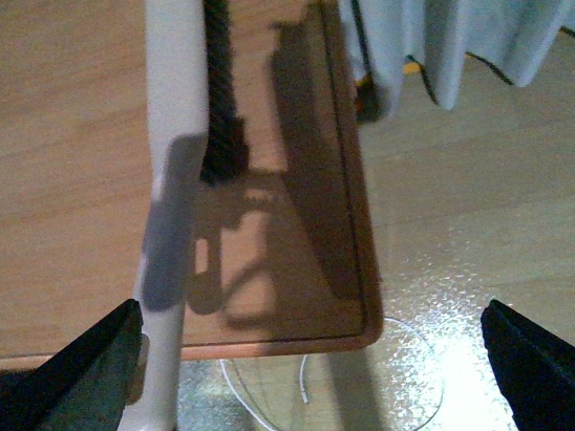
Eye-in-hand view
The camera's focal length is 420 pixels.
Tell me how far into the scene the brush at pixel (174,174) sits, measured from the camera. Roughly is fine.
Roughly 214 mm.

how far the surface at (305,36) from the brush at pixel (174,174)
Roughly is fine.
Roughly 151 mm.

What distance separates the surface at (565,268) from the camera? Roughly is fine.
Roughly 673 mm.

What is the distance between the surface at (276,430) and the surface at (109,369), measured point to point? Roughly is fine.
Roughly 767 mm.

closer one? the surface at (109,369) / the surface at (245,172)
The surface at (109,369).

